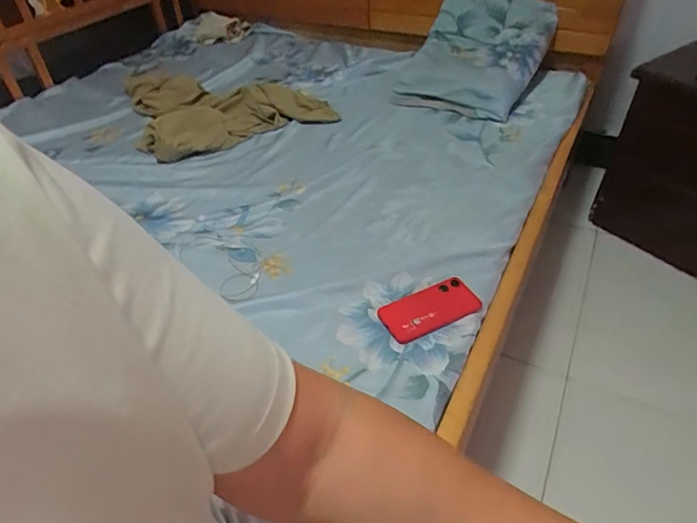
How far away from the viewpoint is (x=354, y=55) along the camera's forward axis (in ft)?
5.48

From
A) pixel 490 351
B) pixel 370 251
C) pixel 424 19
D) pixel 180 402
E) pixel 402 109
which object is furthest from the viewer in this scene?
pixel 424 19

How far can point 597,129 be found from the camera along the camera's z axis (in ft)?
5.09

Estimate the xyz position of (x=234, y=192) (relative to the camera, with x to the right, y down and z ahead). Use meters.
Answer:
(-0.246, -0.149, 1.038)

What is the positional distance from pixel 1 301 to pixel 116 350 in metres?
0.04

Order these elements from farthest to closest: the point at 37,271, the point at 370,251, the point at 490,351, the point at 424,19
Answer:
the point at 424,19, the point at 370,251, the point at 490,351, the point at 37,271

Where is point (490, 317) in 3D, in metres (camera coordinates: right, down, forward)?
(0.229, 0.091, 0.774)

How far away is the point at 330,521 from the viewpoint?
27.8cm

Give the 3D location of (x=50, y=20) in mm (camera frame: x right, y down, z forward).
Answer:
(-899, -728, 1448)

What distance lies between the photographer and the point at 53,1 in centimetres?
145.4

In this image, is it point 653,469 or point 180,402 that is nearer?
point 180,402

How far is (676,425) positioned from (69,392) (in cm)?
121.1

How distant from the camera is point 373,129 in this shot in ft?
4.17

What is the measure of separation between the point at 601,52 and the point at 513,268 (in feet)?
3.27

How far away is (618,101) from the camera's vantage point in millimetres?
1365

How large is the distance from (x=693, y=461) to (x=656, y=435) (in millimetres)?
77

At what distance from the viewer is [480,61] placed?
141.0 centimetres

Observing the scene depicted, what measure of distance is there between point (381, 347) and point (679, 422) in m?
0.76

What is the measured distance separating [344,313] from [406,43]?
1198 mm

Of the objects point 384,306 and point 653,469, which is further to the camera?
point 653,469

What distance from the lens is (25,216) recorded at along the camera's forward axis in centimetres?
16.4

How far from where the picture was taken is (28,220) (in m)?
0.16

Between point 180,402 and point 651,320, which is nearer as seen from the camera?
point 180,402
